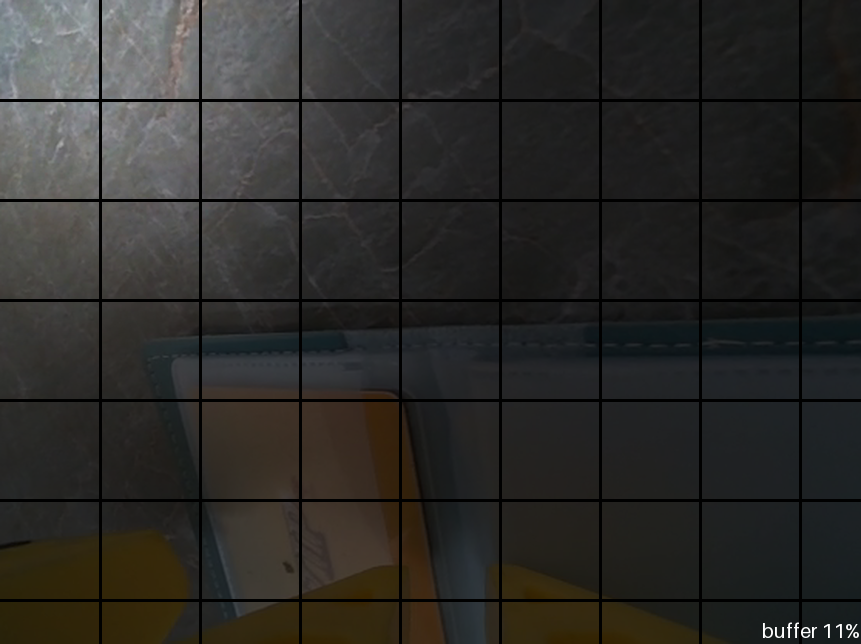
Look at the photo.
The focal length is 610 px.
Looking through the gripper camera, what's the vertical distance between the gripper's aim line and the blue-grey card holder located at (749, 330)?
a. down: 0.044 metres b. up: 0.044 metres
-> b.
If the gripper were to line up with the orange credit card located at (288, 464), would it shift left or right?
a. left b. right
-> a.
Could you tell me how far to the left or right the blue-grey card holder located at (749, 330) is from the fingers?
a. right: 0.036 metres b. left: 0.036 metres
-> a.
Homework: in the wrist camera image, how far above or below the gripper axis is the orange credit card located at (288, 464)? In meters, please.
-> Up: 0.004 metres.
